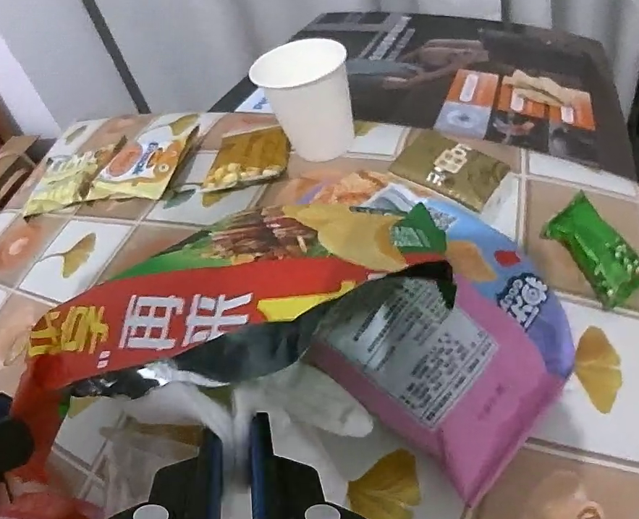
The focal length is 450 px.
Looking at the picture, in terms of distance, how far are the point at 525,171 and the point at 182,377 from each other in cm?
29.1

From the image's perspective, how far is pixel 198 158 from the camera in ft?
1.307

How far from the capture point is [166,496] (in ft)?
0.248

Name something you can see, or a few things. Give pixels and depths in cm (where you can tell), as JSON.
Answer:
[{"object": "gold packet", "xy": [446, 167], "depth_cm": 28.2}, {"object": "chip bag", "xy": [200, 322], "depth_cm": 11.5}, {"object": "white plastic bag", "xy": [302, 402]}, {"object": "pink snack bag", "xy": [460, 381], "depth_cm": 18.2}, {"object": "small green packet", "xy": [599, 250], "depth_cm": 23.0}]

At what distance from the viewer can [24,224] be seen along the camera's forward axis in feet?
1.329

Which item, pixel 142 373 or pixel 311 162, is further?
pixel 311 162

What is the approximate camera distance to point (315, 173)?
0.348 meters

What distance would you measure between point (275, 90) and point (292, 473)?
0.871ft

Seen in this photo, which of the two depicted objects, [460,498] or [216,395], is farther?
[460,498]

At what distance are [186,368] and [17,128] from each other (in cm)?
127.5

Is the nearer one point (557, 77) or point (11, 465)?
point (11, 465)

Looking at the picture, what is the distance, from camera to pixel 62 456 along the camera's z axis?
0.216 metres

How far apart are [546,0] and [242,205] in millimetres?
713

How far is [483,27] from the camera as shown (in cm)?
64.4

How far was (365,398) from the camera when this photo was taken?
0.194 meters

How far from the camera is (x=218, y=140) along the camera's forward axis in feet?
1.351

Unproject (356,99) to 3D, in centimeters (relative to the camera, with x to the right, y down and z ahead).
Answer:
(5.1, -19.7, 52.3)

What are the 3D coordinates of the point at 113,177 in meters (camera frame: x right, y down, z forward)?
(-0.190, -0.082, 0.381)
